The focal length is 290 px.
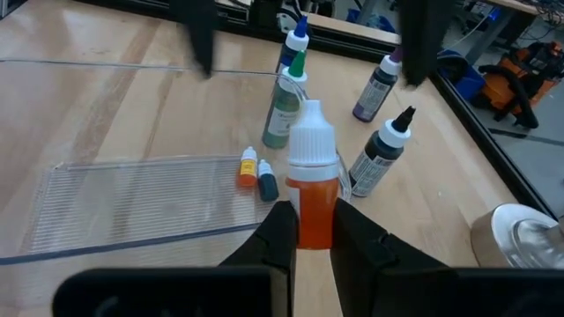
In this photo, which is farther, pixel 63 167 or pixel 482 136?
pixel 482 136

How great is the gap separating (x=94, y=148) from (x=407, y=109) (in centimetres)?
30.8

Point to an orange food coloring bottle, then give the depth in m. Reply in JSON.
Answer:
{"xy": [315, 190], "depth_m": 0.094}

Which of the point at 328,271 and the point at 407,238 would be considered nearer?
the point at 328,271

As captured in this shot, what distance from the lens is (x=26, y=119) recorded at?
29.1cm

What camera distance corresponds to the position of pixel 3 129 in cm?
27.7

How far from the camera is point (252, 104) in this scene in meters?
0.400

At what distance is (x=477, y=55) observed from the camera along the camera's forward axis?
2793mm

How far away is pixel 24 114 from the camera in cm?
29.4

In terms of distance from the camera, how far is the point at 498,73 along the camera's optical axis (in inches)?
99.59

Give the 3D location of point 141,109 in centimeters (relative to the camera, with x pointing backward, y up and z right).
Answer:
(-34.1, 6.1, -16.9)

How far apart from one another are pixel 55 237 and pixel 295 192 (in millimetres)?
230

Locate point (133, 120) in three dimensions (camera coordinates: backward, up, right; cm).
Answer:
(-32.7, 4.6, -17.2)

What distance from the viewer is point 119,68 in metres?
0.384

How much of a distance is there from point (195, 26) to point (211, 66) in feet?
0.047

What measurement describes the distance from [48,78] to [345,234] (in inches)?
16.13

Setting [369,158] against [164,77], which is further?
[164,77]

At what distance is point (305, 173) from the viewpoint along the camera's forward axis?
94 mm
